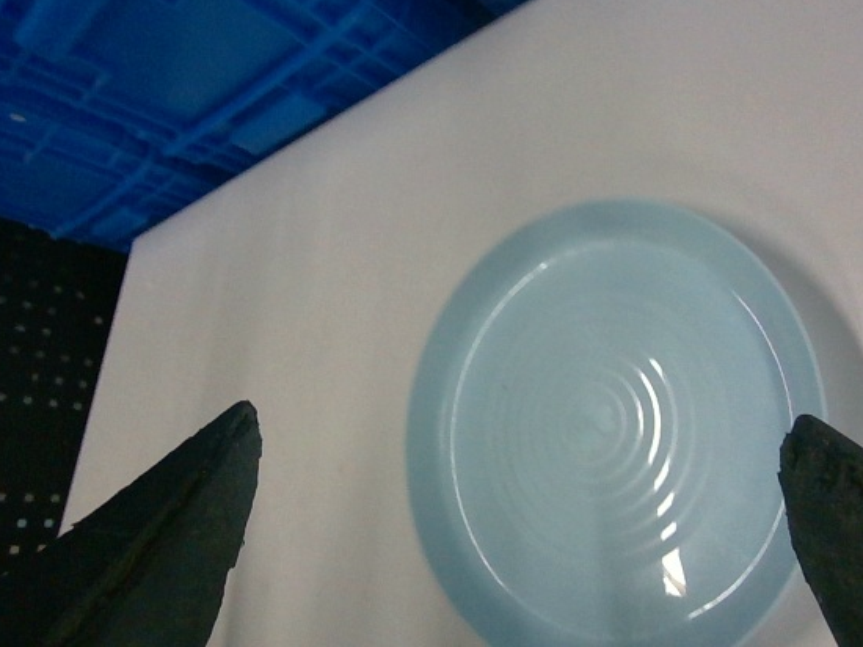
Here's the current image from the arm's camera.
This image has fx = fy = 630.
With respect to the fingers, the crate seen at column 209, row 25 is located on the left.
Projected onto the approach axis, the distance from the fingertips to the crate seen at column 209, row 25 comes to 36.6 centimetres.
